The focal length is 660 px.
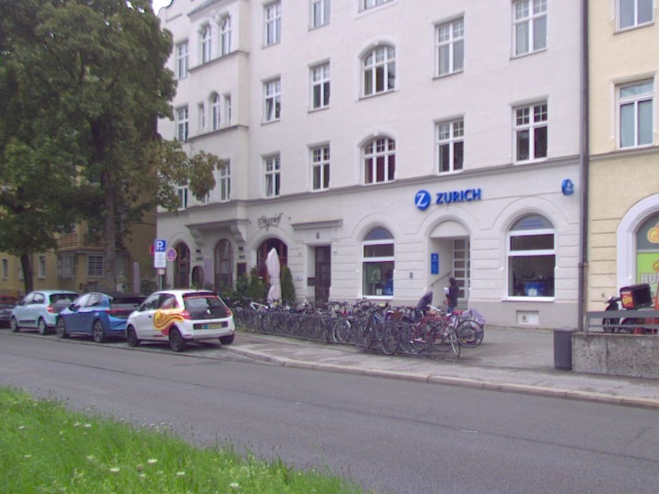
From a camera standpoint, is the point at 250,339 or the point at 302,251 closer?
the point at 250,339

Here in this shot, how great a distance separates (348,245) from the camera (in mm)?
27238

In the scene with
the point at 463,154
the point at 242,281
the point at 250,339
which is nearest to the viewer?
the point at 250,339

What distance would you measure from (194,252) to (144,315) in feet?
55.9

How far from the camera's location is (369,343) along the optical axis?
49.4ft

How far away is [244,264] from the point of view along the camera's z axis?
3246cm

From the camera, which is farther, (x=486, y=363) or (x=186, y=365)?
(x=186, y=365)

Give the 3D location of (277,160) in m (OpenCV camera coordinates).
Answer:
(-2.32, -3.87, 31.25)

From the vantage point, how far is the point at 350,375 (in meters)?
12.7

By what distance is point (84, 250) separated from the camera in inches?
1823

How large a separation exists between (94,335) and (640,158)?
16973 mm

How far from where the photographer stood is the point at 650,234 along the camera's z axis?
18.4 m

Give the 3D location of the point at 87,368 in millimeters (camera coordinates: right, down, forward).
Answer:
(-4946, 2445, 14254)

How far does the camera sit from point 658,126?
717 inches

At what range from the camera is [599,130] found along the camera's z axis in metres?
19.5

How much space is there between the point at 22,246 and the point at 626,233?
25917mm

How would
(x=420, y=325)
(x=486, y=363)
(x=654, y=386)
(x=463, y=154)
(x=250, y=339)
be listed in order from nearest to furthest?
1. (x=654, y=386)
2. (x=486, y=363)
3. (x=420, y=325)
4. (x=250, y=339)
5. (x=463, y=154)

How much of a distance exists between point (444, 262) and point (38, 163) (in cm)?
1525

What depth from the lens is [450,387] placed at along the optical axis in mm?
10814

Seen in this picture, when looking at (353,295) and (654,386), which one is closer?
(654,386)

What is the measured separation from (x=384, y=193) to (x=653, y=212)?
1053cm

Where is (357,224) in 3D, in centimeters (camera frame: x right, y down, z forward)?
(117, -89, 2701)

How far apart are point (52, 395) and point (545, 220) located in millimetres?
15782
